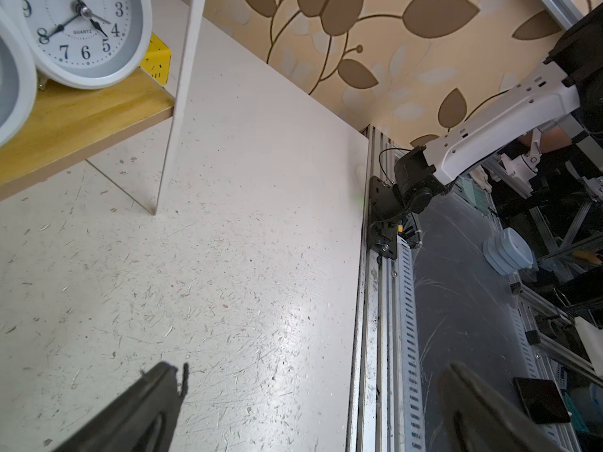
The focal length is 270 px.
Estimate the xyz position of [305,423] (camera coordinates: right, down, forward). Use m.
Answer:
(0.005, 0.210, 0.308)

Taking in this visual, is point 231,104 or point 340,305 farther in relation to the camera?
point 231,104

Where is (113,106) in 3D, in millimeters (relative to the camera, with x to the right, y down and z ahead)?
(-132, -79, 194)

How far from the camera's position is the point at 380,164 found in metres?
0.674

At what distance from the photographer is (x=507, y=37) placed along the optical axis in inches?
22.27

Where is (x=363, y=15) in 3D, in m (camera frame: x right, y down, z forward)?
(0.140, -0.442, 0.597)

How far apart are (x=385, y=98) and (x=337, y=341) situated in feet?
1.974

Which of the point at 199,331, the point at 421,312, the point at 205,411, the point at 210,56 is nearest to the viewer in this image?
the point at 205,411

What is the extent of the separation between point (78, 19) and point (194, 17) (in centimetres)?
6.4

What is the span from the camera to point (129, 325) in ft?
0.895

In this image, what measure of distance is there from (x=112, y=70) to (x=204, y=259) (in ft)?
0.678

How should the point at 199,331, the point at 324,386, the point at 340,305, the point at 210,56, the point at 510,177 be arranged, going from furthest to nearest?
1. the point at 510,177
2. the point at 210,56
3. the point at 340,305
4. the point at 324,386
5. the point at 199,331

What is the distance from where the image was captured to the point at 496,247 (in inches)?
27.39

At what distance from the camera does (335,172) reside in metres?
0.560

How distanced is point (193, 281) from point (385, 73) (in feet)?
2.108

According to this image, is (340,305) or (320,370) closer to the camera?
(320,370)

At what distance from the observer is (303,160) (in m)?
0.526

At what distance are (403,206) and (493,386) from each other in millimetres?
352

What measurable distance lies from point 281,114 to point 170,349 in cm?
45.0

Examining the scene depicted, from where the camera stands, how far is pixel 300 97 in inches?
24.92

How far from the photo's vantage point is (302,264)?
410 mm

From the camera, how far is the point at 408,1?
561 mm
